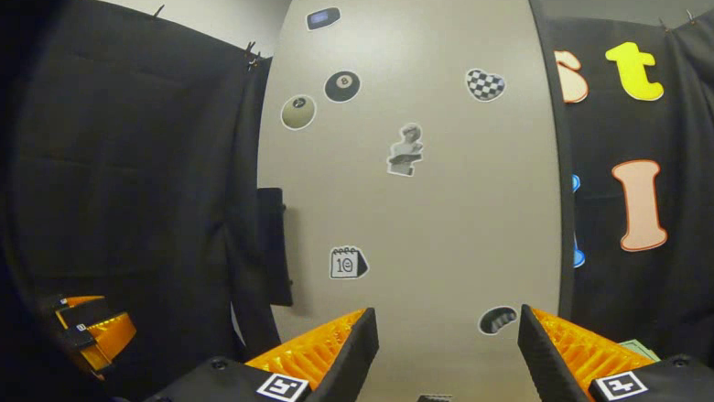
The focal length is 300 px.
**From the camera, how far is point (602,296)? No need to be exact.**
23 in.

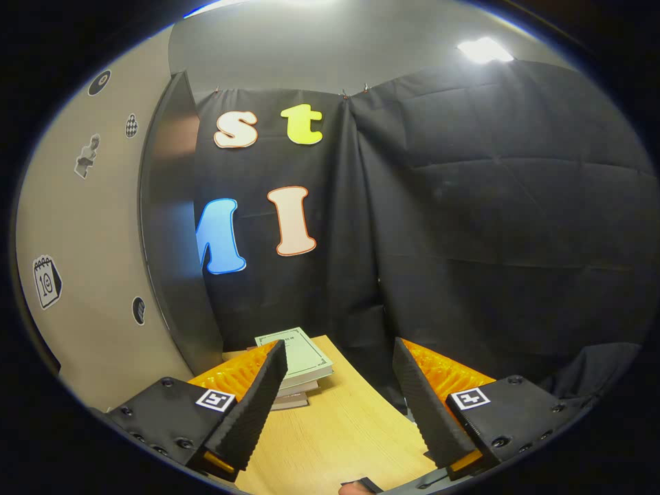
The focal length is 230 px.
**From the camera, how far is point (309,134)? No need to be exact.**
34 in.

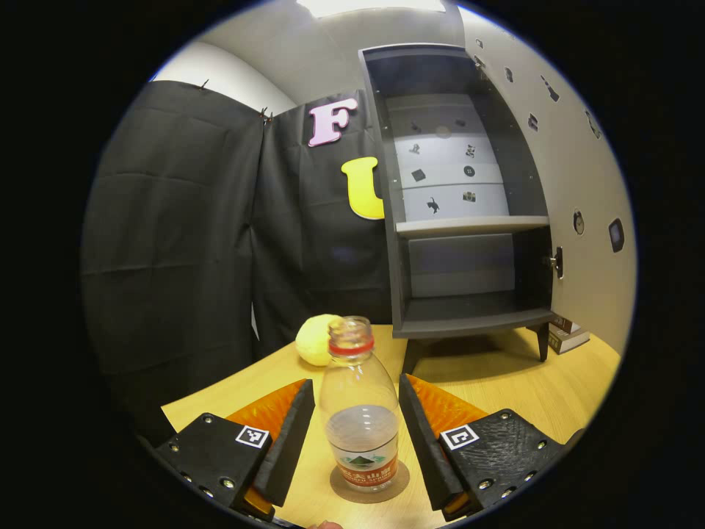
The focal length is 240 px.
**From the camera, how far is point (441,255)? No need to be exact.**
26 in.

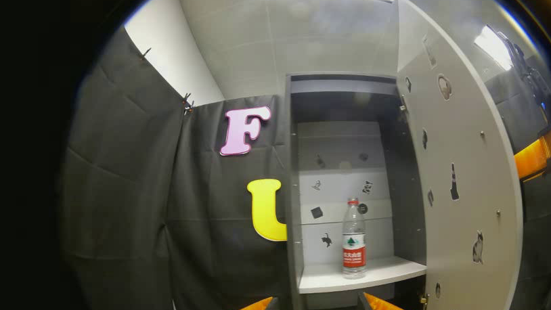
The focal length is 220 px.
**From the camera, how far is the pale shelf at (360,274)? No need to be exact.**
16 in.

